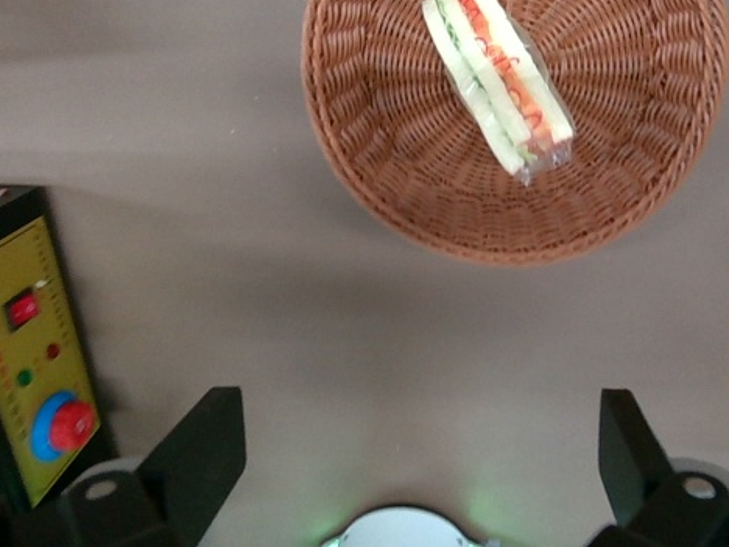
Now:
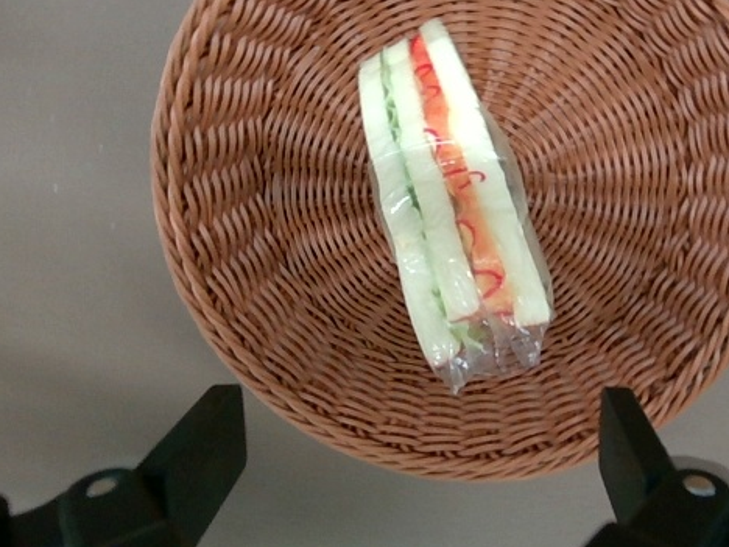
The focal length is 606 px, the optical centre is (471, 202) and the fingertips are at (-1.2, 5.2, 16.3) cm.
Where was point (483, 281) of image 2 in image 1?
[530, 121]
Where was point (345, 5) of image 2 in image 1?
out of view
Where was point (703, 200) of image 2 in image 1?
[668, 46]
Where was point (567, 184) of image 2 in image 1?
[574, 55]
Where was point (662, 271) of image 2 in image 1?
[650, 102]
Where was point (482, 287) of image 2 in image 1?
[530, 124]
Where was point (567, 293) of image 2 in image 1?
[588, 130]
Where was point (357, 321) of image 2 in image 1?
[450, 178]
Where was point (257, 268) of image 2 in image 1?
[380, 154]
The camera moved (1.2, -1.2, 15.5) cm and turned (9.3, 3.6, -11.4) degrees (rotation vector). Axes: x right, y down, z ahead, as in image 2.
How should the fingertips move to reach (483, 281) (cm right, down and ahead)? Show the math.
Same point in image 1: (530, 121)
Lens distortion: small
Corrected for the turn = (530, 121) rotated by (-9.3, -3.6, 11.4) degrees = (497, 229)
Shift in y = 229 - 281 = -52 px
Pixels from centre = 229 - 202 = 27 px
Depth = (focal length · move down - pixels from centre · move ahead) / shift = (606 · (-1.2) - 27 · 15.5) / (-52) = (-727.2 - 418.5) / (-52) = -1145.7 / (-52) = 22.0 cm
Right of the camera = (x - centre x) · depth / focal length = (483 - 471) · 22.0 / 606 = 0.4 cm
Down from the camera = (y - centre y) · depth / focal length = (281 - 202) · 22.0 / 606 = 2.9 cm
Offset = (right, down, depth) - fingertips = (0.4, 2.9, 22.0) - (-1.2, 5.2, 16.3) = (1.6, -2.3, 5.7) cm
Between the fingers? no
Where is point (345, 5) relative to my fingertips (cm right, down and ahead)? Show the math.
Same point in image 1: out of view, so can't triangulate
Depth ≈ 29.6 cm
Right of the camera = (x - centre x) · depth / focal length = (345 - 471) · 29.6 / 606 = -6.2 cm
Down from the camera = (y - centre y) · depth / focal length = (5 - 202) · 29.6 / 606 = -9.6 cm
Offset = (right, down, depth) - fingertips = (-6.2, -9.6, 29.6) - (-1.2, 5.2, 16.3) = (-5.0, -14.8, 13.3) cm
Between the fingers? no
